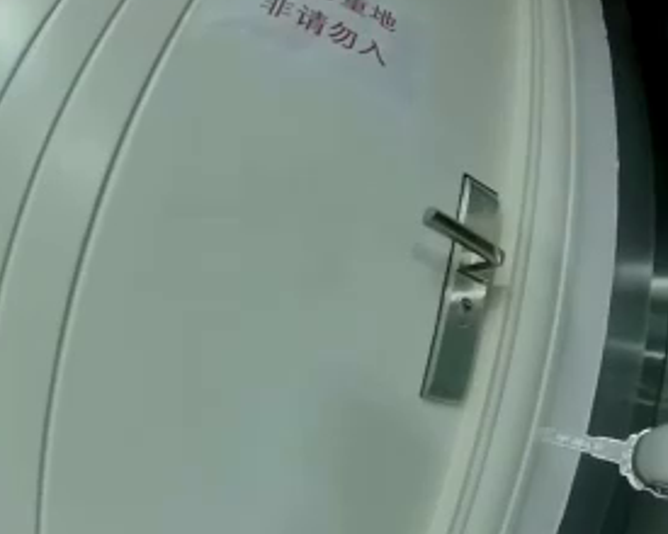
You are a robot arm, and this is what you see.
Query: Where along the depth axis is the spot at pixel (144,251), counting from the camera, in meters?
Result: 0.372 m
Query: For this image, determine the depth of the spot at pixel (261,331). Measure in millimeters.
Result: 400 mm
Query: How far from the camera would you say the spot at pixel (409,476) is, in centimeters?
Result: 43.1 cm
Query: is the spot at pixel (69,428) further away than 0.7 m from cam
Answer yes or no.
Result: no
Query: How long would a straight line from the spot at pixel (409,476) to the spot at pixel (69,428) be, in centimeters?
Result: 42.3 cm
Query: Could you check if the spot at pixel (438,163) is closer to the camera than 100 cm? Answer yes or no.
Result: yes
